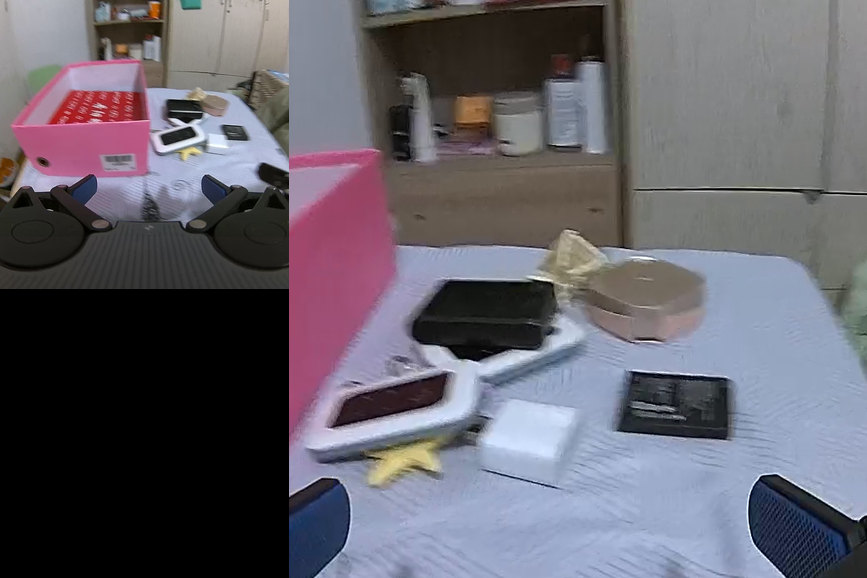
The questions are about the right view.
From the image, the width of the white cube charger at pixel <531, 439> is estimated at 4.7 centimetres.
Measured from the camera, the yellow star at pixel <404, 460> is 31.3 centimetres away.
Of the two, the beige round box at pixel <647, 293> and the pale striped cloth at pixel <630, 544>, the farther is the beige round box.
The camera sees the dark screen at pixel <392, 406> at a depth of 33.3 centimetres.
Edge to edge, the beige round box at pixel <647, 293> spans 8.9 centimetres.
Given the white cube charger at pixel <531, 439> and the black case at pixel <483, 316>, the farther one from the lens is the black case.
